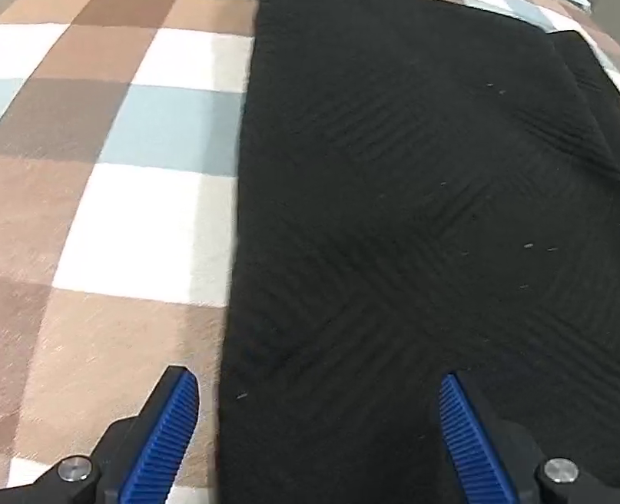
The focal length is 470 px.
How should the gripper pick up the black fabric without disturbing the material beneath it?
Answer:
It should pinch only the black fabric at an edge or raised fold and lift it slowly.
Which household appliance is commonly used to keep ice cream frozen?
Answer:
A freezer
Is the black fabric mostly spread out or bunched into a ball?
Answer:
The black fabric is mostly spread out.
How do the point at column 409, row 292 and the point at column 220, row 160 compare, which is closer to the camera?
Answer:
Looks like the point at column 409, row 292.
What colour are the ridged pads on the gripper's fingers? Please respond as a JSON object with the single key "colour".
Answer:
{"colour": "blue"}
depth from camera for the checked cloth at column 23, row 201
Answer:
Roughly 188 mm from the viewpoint.
